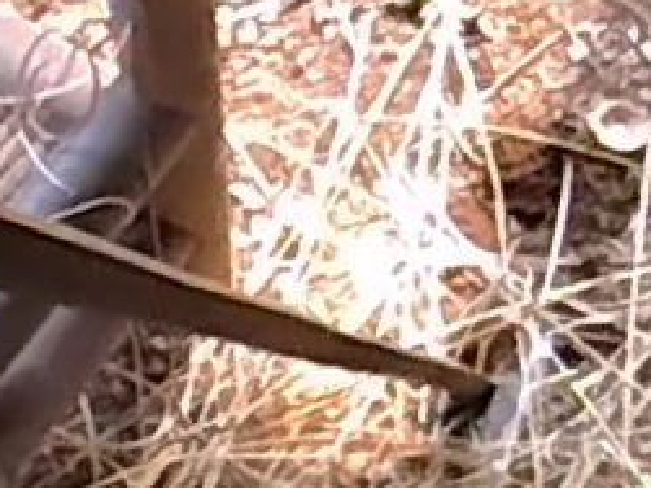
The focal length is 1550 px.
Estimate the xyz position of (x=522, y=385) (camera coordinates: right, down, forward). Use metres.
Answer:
(0.175, 0.125, 1.372)

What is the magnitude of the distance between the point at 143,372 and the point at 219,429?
10.2cm

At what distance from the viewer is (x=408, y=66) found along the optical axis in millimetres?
1537

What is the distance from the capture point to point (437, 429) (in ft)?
4.419

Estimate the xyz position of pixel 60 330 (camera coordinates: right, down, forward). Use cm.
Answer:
(-20.1, 6.6, 119.6)

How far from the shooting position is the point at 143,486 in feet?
4.309

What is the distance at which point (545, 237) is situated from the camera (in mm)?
1453

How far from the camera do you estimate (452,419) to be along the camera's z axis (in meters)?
1.356

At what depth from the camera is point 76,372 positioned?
1226mm

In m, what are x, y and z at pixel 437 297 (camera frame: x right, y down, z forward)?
(0.102, 0.049, 1.420)

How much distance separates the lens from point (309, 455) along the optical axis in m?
1.326

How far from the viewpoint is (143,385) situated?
1382 mm

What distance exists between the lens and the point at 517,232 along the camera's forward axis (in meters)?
1.460

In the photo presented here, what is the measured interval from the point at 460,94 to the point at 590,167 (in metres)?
0.148

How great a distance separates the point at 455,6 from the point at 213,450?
540mm
